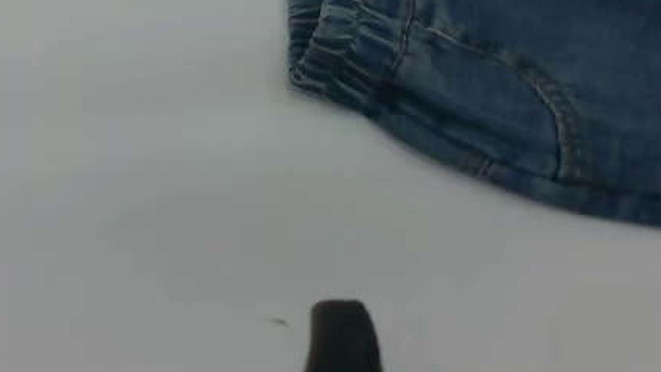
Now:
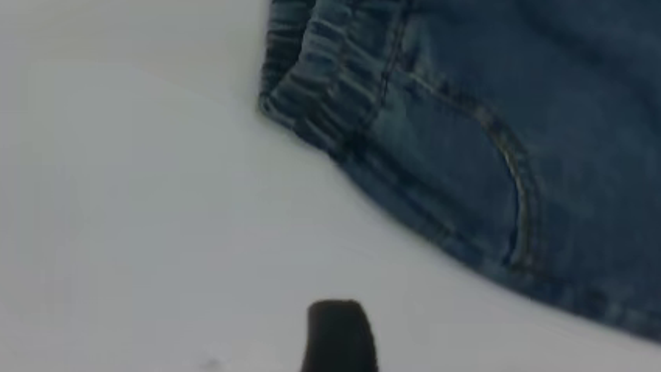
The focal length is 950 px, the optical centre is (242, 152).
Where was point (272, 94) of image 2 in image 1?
[300, 63]
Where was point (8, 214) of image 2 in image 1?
[68, 204]
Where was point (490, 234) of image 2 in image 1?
[534, 154]
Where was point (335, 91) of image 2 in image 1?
[357, 44]
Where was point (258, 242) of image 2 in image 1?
[308, 200]
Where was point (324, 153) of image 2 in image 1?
[358, 113]
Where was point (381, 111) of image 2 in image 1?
[405, 57]
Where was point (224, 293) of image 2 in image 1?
[282, 251]
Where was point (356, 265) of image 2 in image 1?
[408, 209]
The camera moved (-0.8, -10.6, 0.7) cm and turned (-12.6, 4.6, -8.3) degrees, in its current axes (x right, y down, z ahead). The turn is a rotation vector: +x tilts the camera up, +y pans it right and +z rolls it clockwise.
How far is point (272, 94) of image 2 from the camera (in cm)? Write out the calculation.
Same point in image 1: (300, 63)
Lens distortion: small
Corrected for the turn = (300, 63) rotated by (12.6, -4.6, 8.3) degrees = (253, -150)
Parallax in y = -150 - 94 = -244 px
Pixels from centre = -150 - 152 = -302 px
Depth = (focal length * move down - pixels from centre * move ahead) / parallax = (950 * (-10.6) - (-302) * 0.7) / (-244) = (-10070 - (-211.4)) / (-244) = -9858.6 / (-244) = 40.4 cm
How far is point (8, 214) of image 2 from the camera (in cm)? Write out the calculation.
Same point in image 1: (68, 204)
Lens distortion: small
Corrected for the turn = (68, 204) rotated by (12.6, -4.6, 8.3) degrees = (-6, -39)
Parallax in y = -39 - 214 = -253 px
Pixels from centre = -39 - 152 = -191 px
Depth = (focal length * move down - pixels from centre * move ahead) / parallax = (950 * (-10.6) - (-191) * 0.7) / (-253) = (-10070 - (-133.7)) / (-253) = -9936.3 / (-253) = 39.3 cm
